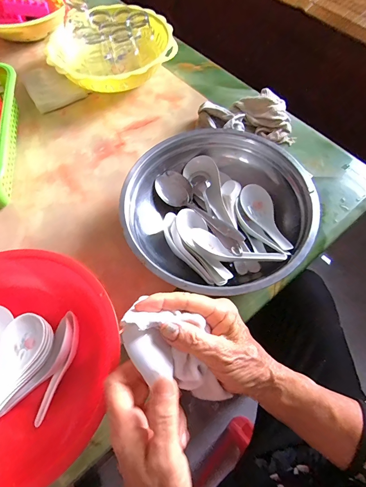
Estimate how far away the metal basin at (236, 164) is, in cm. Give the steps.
Edges: (119, 212), (320, 212)
True size ≈ 29.6 cm
Size in pixels = 320 − 119 = 201 px
Focal length ≈ 300 px
Distance = focal length × true size / size in pixels = 300 × 29.6 / 201 = 44.2 cm
